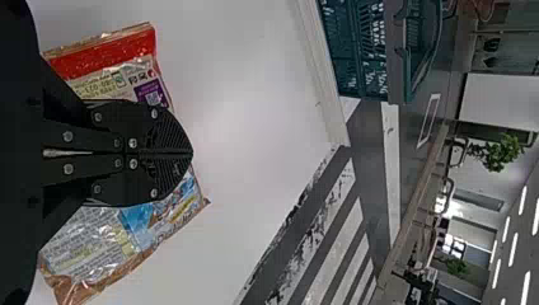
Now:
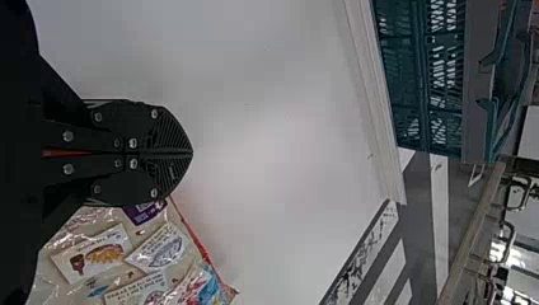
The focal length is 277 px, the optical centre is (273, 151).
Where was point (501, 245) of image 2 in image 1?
[444, 200]
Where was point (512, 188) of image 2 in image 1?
[454, 148]
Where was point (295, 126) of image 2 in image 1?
[250, 72]
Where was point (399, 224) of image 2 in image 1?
[356, 184]
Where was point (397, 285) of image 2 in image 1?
[355, 239]
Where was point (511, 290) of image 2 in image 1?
[451, 236]
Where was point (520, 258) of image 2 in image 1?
[459, 209]
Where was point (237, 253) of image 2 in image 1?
[207, 177]
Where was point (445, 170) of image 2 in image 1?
[396, 133]
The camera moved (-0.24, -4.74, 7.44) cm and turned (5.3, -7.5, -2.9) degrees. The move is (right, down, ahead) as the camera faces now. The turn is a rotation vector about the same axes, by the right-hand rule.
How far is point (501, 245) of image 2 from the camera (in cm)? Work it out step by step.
Match in image 1: (444, 200)
Lens distortion: small
With the camera's turn undone = (444, 200) rotated by (-5.3, 7.5, 2.9) degrees = (500, 244)
Disparity in x = 500 − 501 = -1 px, too small to triangulate
Depth ≈ 725.1 cm
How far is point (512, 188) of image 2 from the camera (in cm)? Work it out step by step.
Match in image 1: (454, 148)
Lens distortion: small
With the camera's turn undone = (454, 148) rotated by (-5.3, 7.5, 2.9) degrees = (511, 186)
Disparity in y = 186 − 188 = -2 px, too small to triangulate
Depth ≈ 706.4 cm
